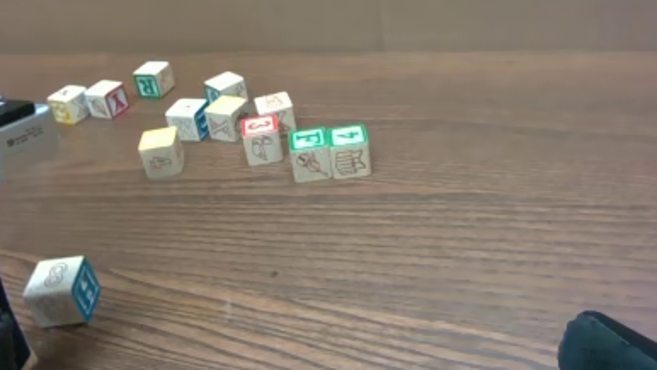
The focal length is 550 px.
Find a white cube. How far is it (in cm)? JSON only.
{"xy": [259, 127], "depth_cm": 46.1}
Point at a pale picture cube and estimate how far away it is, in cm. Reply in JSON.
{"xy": [62, 292], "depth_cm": 32.7}
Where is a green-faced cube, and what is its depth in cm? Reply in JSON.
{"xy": [349, 145], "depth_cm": 42.0}
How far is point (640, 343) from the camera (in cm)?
7.8
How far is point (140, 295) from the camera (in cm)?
35.5
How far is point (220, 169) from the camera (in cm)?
46.9
